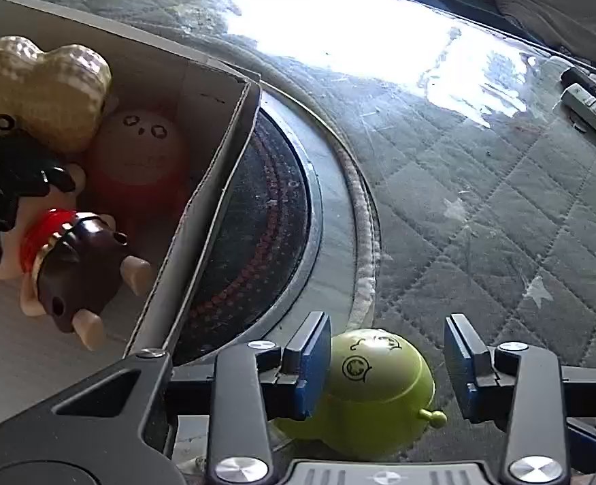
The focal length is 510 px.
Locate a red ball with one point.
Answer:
(141, 153)

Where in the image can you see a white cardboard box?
[209,167]

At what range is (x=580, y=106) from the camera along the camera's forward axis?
0.461 meters

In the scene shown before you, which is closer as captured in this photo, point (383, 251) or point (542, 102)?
point (383, 251)

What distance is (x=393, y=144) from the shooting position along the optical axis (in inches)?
13.15

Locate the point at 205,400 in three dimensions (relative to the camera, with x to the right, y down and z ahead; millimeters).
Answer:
(-20, 32, 100)

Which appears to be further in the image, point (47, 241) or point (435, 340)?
point (435, 340)

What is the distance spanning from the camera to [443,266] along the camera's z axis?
0.899 ft

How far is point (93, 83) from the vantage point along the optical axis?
0.187 m

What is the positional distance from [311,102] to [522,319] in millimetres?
198

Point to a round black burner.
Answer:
(264, 221)

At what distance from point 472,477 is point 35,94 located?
0.195m

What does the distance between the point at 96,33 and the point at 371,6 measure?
348 millimetres

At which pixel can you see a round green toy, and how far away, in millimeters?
[379, 388], 151 millimeters

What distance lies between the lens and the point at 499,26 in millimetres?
1498

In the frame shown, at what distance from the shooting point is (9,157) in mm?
169

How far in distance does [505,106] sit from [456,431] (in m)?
0.323

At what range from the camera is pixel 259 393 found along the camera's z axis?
8.8 cm

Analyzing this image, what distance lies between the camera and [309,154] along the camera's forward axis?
309 millimetres

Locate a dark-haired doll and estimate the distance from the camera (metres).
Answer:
(32, 235), 0.163 metres

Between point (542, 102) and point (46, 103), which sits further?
point (542, 102)

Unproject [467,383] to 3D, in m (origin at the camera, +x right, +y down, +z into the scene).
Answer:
(0.038, 0.033, 0.109)
